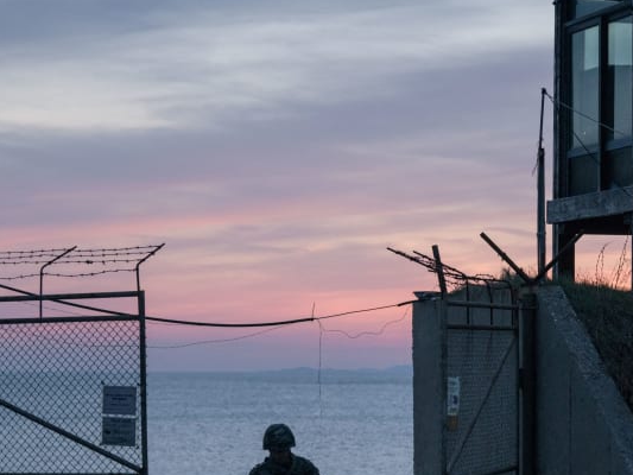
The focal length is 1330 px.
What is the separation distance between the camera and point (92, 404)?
202ft

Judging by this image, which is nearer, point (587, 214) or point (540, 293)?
point (540, 293)

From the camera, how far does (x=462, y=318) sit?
14416 millimetres

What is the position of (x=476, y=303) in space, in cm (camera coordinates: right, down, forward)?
(153, 63, 1254)

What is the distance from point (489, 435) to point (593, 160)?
624cm

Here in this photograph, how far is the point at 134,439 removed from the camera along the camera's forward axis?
414 inches

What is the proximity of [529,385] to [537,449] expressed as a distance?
2.09 feet

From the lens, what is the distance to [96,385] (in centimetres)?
6504

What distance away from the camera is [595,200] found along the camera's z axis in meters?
17.6

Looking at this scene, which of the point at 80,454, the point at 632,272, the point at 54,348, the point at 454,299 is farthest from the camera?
the point at 80,454

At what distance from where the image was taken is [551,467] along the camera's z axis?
12.6 metres

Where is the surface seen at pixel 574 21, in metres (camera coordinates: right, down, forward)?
(3.59, -3.00, 18.43)

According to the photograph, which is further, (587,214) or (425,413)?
(587,214)

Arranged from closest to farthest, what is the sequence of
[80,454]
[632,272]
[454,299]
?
[454,299] → [632,272] → [80,454]

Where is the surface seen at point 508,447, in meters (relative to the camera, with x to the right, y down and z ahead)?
(1.90, 2.07, 12.97)

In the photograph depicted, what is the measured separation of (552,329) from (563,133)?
21.4 ft

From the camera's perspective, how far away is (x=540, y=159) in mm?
17664

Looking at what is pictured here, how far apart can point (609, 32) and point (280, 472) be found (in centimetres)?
932

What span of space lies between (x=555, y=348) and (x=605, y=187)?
5.37 meters

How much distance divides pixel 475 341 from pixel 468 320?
1199mm

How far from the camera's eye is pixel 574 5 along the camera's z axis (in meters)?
18.5

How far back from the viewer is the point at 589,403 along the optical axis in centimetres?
1211

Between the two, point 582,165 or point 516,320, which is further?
point 582,165
